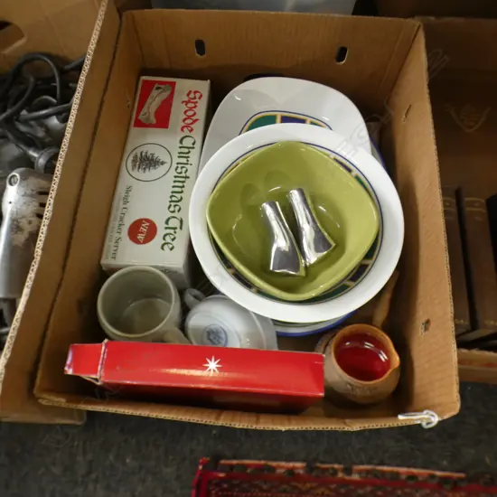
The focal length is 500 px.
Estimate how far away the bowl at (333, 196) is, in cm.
62.6
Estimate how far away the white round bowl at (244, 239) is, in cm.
62.6
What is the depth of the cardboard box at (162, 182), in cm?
70.4
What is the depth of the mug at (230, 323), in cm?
61.8
